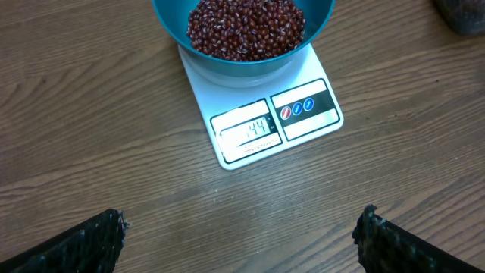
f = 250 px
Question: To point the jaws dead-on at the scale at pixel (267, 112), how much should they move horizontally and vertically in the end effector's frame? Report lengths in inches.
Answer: The gripper should go 1.1 inches right and 1.0 inches down.

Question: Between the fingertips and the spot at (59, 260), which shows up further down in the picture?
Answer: In the picture, the spot at (59, 260) appears further down.

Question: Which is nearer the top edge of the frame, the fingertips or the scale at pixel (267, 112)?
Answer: The scale at pixel (267, 112) is nearer the top of the frame than the fingertips.

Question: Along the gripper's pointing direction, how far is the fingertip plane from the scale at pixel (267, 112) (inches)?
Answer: I'd say 7.6 inches.

